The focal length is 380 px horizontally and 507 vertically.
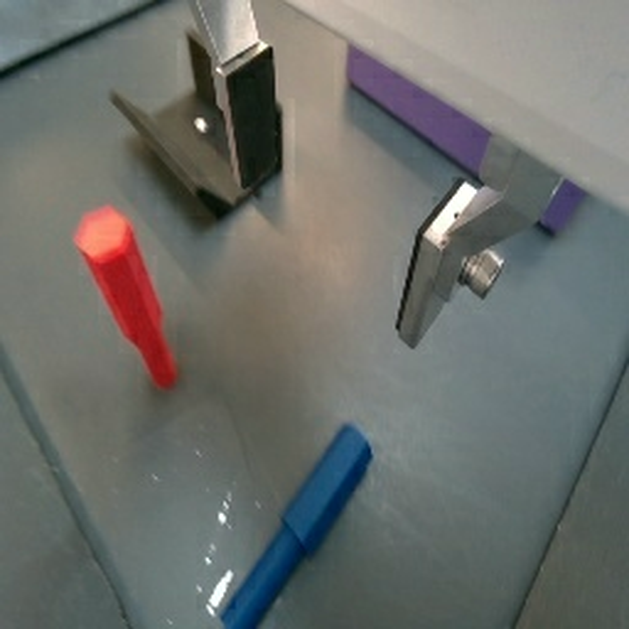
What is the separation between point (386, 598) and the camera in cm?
20.0

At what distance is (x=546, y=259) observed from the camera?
0.998 feet

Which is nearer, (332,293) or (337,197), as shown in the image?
(332,293)

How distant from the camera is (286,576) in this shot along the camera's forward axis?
0.19 m

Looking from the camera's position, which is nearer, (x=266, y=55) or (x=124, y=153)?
(x=266, y=55)

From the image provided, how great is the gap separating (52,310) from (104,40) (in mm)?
273

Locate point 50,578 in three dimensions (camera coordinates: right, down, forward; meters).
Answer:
(-0.123, 0.095, 0.181)

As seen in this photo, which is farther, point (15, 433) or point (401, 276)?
point (401, 276)

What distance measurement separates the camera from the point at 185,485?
8.70 inches

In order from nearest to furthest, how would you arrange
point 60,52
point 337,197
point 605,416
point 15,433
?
point 15,433, point 605,416, point 337,197, point 60,52

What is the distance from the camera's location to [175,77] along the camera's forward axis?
1.287 feet

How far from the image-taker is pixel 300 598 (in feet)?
0.65

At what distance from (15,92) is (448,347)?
43.8cm

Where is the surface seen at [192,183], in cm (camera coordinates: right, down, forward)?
(-8.2, -7.0, 27.4)

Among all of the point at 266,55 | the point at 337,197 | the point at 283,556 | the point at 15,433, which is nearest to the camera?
the point at 266,55

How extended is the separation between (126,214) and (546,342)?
32.8 centimetres

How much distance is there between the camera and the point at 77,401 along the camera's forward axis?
240 mm

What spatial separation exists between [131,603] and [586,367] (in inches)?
11.94

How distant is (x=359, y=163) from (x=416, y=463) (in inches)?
8.07

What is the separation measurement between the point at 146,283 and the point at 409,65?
158 mm

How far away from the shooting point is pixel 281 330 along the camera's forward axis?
0.27 m

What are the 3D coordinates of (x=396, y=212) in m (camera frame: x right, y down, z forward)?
(0.075, -0.064, 0.320)

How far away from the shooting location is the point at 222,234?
0.30 meters
